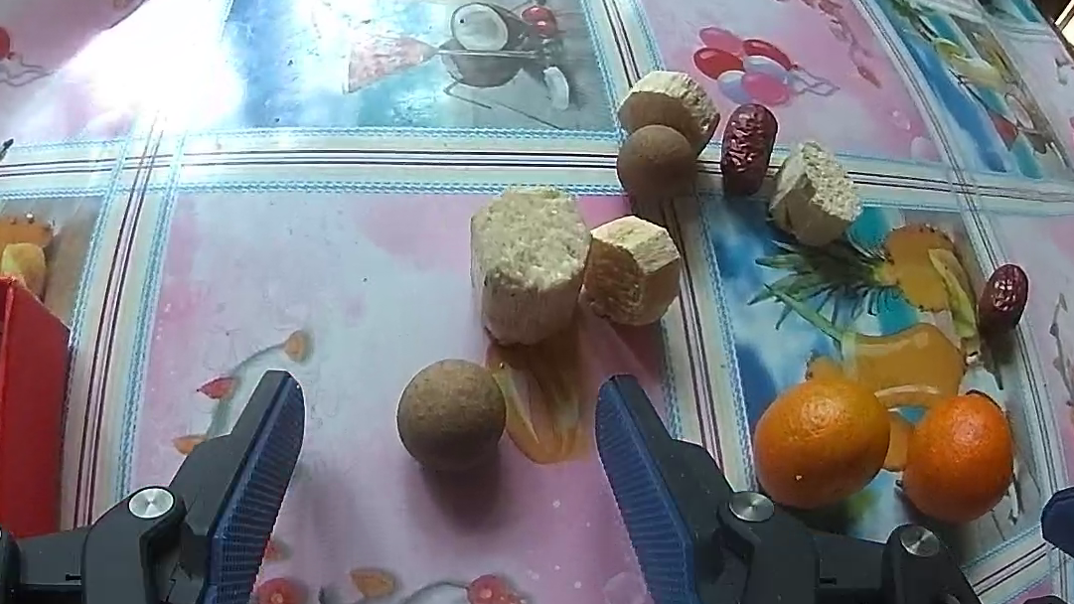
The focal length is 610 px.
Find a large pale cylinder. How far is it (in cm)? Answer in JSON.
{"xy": [528, 264], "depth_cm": 12.7}
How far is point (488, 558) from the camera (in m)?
0.12
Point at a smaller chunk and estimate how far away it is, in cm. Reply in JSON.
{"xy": [632, 271], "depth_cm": 13.3}
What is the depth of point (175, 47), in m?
0.19
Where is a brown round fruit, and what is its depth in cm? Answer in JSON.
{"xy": [453, 415], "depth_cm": 11.8}
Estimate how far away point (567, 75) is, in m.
0.19
